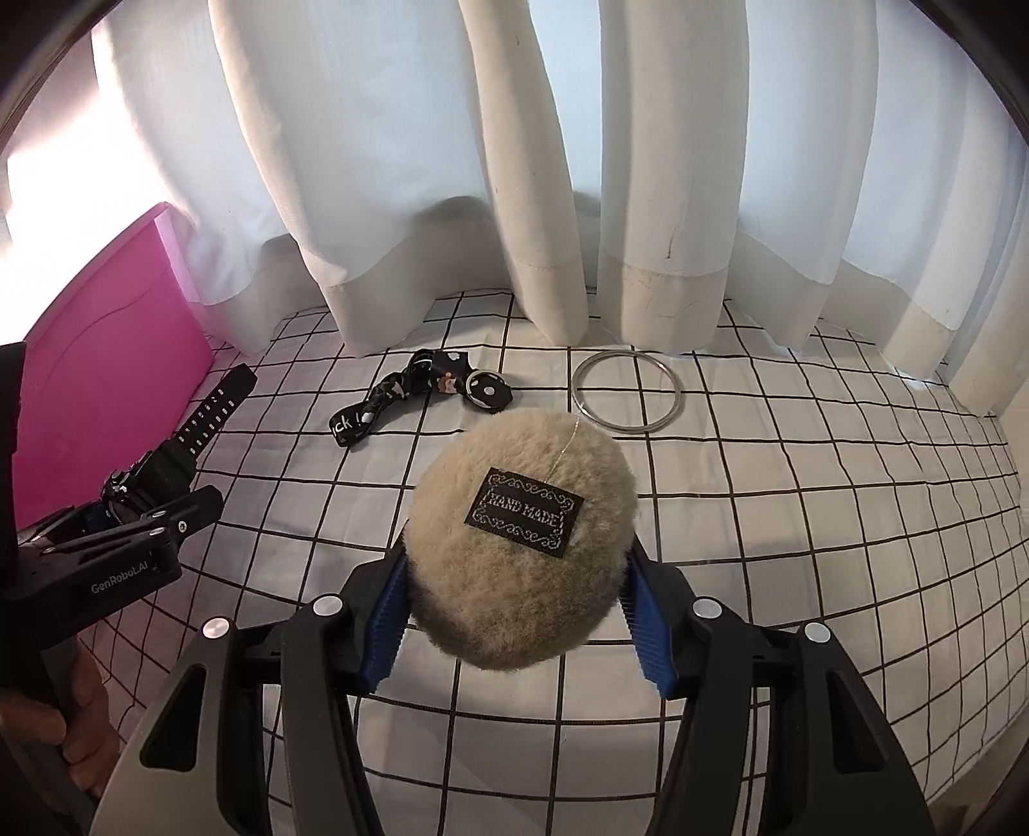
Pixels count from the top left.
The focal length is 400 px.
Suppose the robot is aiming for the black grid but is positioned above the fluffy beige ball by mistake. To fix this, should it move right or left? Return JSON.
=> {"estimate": "right"}
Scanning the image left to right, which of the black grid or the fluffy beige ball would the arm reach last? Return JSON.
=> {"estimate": "the black grid"}
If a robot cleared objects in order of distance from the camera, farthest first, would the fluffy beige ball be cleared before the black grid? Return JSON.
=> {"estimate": "no"}
